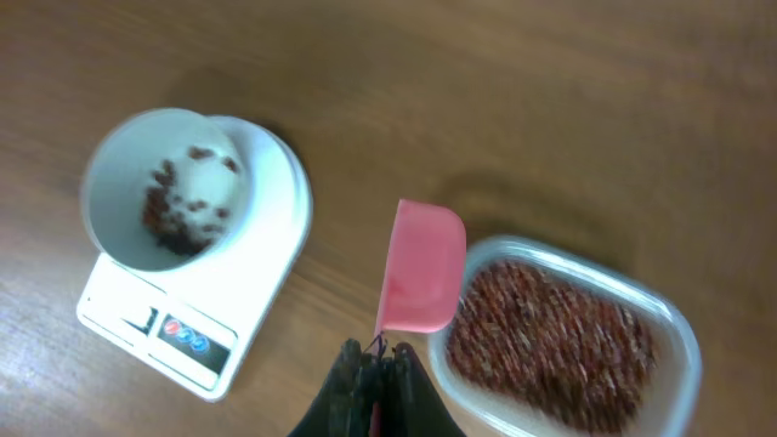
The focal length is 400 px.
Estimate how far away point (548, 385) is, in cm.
27.4
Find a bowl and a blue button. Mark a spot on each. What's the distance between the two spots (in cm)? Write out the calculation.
Bowl: pixel (154, 138), depth: about 30.7 cm
Blue button: pixel (200, 346), depth: about 32.5 cm
Difference in the image plane: about 17.1 cm
Depth difference = 32.5 - 30.7 = 1.8 cm
Straight-line distance = sqrt(difference in the image plane^2 + depth difference^2) = sqrt(17.1^2 + 1.8^2) = 17.2 cm
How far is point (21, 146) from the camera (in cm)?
39.4
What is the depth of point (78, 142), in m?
0.389
